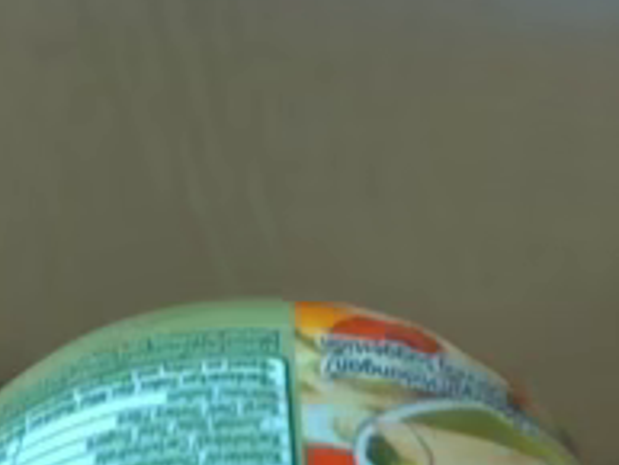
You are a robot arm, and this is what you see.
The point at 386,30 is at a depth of 15.0 cm.
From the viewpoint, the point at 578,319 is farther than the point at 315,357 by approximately 10.7 cm.
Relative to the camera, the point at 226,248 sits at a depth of 20.3 cm.
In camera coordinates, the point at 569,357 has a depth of 19.7 cm.
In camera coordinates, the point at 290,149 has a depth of 17.6 cm.
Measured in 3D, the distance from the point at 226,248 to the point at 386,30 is 6.8 cm.
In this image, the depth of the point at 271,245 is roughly 19.9 cm.
